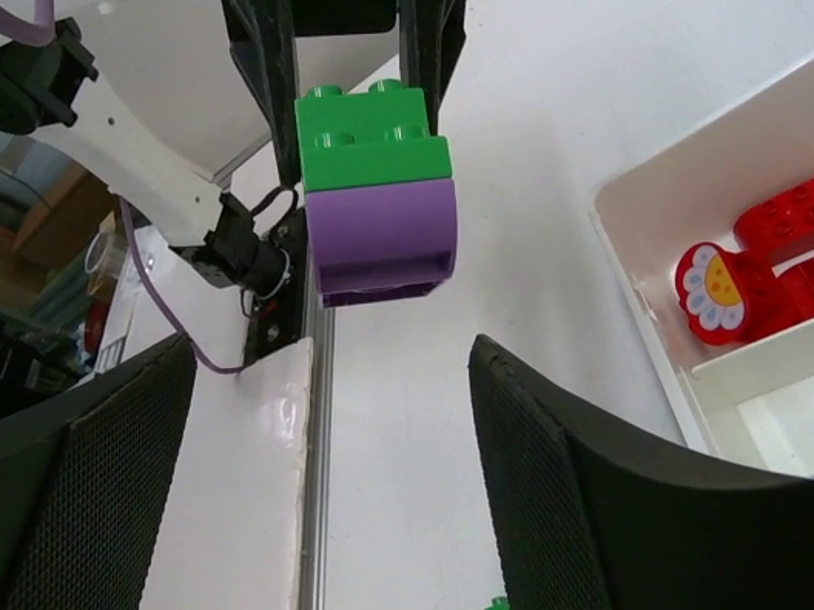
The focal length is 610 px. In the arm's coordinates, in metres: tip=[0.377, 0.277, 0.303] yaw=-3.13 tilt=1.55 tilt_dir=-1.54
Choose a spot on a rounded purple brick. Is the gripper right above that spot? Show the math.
Rounded purple brick: at (380, 236)
Spot straight below the gripper: (713, 555)
Offset right in the picture ≈ 0.030 m (measured in the arm's xy plane; from this camera angle, the point appears left of the landing spot)
Offset up in the picture ≈ 0.008 m
Picture right, in the arm's axes = (cos(yaw), sin(yaw)) = (cos(-3.13), sin(-3.13)) = (-1.000, -0.012)
Picture up, in the arm's axes = (-sin(yaw), cos(yaw)) = (0.012, -1.000)
Move = offset right × picture right + offset up × picture up = 0.030 × (-1.000, -0.012) + 0.008 × (0.012, -1.000) = (-0.030, -0.008) m
Goal = tip + move = (0.377, 0.277) + (-0.030, -0.008) = (0.347, 0.269) m
Length of the move = √((-0.030)² + (-0.008)²) = 0.031 m
Lined up (within 0.02 m)? 0.031 ≥ 0.02, so no
